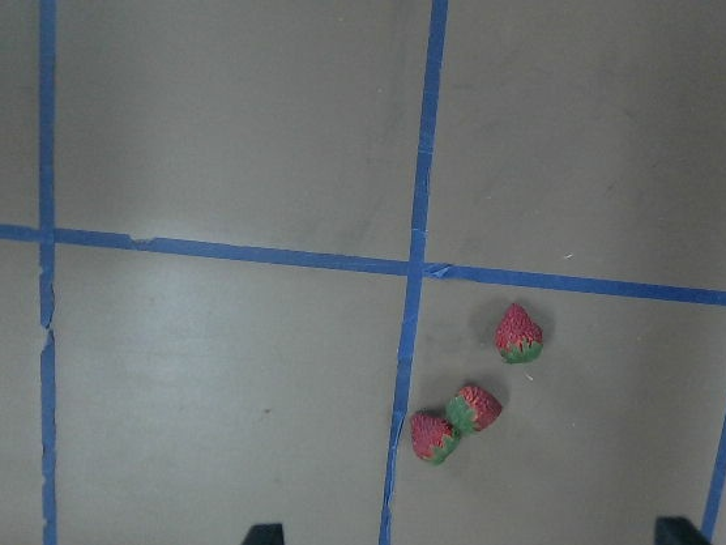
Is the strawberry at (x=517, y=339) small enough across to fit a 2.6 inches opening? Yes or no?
Yes
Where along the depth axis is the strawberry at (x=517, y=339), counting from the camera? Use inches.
The camera is 15.4 inches from the strawberry at (x=517, y=339).
